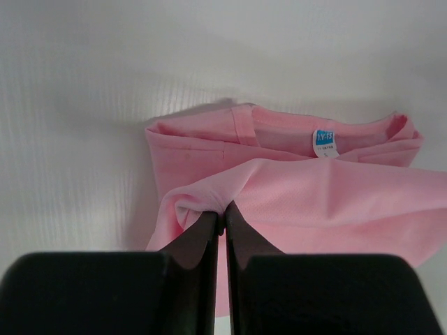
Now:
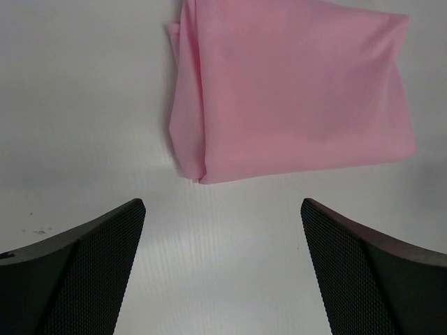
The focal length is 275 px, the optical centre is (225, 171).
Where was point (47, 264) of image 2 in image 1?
on the gripper
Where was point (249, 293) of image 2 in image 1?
out of view
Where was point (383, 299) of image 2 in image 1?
on the gripper
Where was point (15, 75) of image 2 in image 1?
out of view
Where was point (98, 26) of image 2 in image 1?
[51, 110]
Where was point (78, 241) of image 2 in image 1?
on the gripper
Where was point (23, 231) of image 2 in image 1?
out of view
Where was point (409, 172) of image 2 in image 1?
hidden
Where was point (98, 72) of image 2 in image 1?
[47, 163]
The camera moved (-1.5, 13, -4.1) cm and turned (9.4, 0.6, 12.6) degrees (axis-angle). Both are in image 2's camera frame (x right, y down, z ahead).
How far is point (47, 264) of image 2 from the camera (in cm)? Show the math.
Same point in image 1: it moves with the camera, so can't triangulate
Depth by eye: about 6.9 cm
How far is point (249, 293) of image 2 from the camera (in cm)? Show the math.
Same point in image 1: out of view, so can't triangulate
Depth by eye: about 29.3 cm
